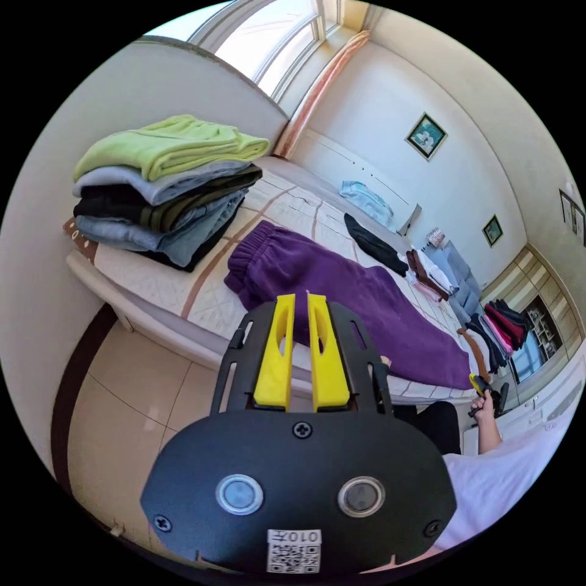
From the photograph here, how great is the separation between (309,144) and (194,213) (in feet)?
8.91

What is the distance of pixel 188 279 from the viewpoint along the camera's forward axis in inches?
11.75

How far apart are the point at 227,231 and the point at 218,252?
9.3cm

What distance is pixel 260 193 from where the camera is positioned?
0.68 m

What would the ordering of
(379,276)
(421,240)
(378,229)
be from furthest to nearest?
(421,240) → (378,229) → (379,276)

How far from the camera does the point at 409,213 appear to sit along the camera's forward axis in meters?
2.35

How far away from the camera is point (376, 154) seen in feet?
6.08

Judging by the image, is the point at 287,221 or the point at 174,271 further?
the point at 287,221

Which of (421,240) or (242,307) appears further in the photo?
(421,240)

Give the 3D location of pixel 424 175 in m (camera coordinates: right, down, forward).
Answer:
(2.105, -2.003, 1.845)

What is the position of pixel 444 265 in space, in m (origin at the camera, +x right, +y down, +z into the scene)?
(2.585, -0.583, 2.247)

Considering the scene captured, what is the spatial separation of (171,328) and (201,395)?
0.70 metres

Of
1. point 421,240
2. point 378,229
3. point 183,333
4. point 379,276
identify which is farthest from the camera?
point 421,240

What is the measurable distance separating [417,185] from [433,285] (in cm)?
235.9

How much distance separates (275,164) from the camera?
1.50 meters

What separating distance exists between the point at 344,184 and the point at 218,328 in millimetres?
2751

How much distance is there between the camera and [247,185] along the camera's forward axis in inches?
16.04

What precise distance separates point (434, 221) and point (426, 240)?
0.40 meters

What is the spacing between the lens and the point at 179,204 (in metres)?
0.23

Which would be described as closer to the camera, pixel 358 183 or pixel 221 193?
pixel 221 193

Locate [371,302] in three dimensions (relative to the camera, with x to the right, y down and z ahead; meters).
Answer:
(0.210, 0.009, 0.443)

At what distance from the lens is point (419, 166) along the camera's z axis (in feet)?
5.82

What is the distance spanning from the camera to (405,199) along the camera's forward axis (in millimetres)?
2221
